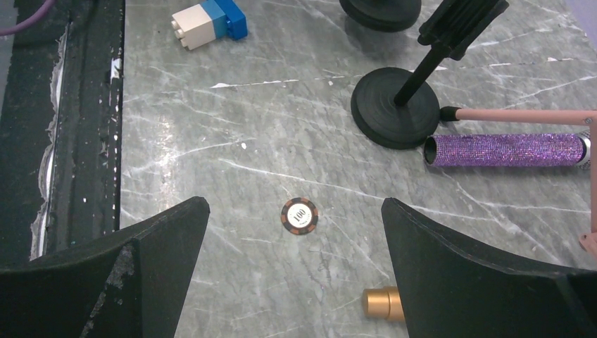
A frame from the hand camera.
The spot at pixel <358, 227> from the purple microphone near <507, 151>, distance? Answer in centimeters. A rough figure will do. Around 20 cm
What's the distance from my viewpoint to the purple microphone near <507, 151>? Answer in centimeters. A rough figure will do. Around 35 cm
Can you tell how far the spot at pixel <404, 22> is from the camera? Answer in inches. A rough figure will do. Around 15 in
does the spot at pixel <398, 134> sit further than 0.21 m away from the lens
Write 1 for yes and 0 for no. 1
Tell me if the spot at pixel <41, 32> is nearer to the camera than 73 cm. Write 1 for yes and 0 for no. 1
